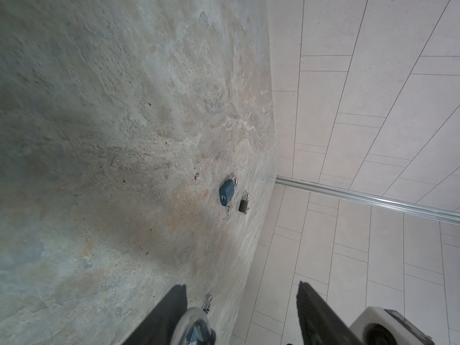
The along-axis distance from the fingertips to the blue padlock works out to 26.0 cm.
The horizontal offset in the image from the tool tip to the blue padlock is 2.4 cm to the left.
